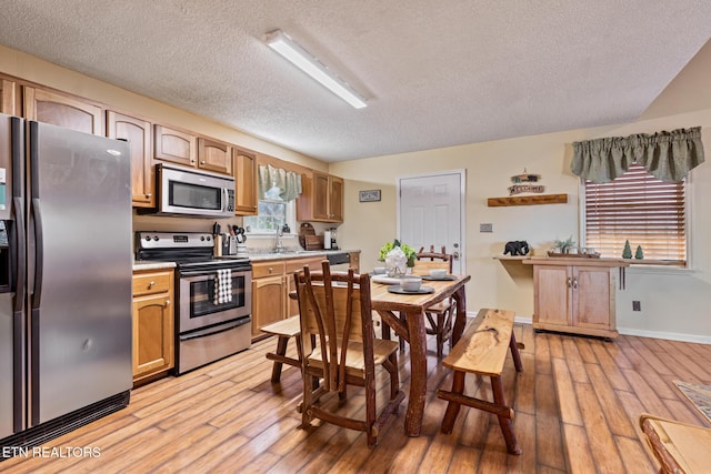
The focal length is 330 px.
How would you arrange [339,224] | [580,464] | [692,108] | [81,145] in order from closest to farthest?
1. [580,464]
2. [81,145]
3. [692,108]
4. [339,224]

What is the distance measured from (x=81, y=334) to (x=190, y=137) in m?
1.92

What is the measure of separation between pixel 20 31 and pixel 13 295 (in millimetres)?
1677

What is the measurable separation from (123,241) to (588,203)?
4.70 metres

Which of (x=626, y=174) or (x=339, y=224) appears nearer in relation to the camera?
(x=626, y=174)

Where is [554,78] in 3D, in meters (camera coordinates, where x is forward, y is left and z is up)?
(2.72, -1.63, 1.30)

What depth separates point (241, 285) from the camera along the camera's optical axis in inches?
127

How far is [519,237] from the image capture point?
14.2 ft

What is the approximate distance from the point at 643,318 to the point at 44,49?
597cm

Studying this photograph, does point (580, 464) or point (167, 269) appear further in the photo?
point (167, 269)

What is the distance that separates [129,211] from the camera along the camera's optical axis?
2229 mm

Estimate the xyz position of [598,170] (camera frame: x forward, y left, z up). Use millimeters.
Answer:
(3811, -2786, 765)

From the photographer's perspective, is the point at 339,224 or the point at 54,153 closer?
the point at 54,153

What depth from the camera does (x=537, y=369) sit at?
110 inches

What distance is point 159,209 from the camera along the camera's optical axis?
2877mm

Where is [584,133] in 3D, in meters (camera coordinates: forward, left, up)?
(3.99, -2.75, 1.24)

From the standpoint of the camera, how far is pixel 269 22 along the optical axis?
201 cm

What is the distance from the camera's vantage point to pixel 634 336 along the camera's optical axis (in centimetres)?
369

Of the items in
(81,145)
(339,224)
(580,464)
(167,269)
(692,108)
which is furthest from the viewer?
(339,224)

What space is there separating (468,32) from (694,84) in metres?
3.11

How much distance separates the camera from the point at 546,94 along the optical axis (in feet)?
10.00

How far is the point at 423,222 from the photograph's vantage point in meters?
4.99

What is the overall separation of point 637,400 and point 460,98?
2.72m
